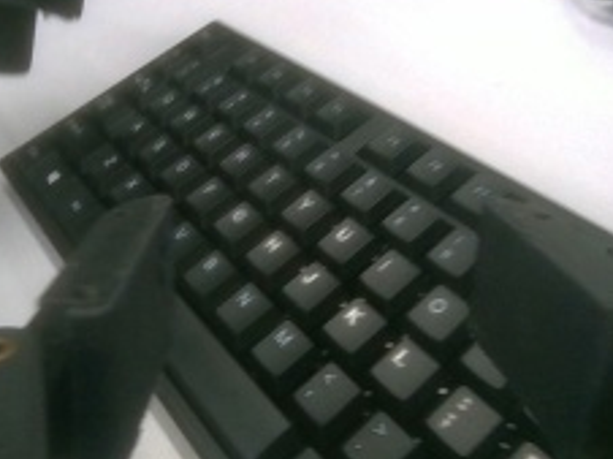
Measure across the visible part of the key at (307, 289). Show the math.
Real span ≈ 1.4 cm
Opposite edges: (294, 303), (327, 270)
Span in pixels = √((327 − 294)² + (303 − 270)²) = 47 px
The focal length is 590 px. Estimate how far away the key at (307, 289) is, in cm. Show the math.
Distance = focal length × real span / span in pixels = 590 × 1.4 / 47 = 17.6 cm
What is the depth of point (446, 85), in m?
0.259
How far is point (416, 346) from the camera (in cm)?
15.7
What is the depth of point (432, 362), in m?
0.153
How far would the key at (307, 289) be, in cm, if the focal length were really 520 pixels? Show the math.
Distance = focal length × real span / span in pixels = 520 × 1.4 / 47 = 15.5 cm
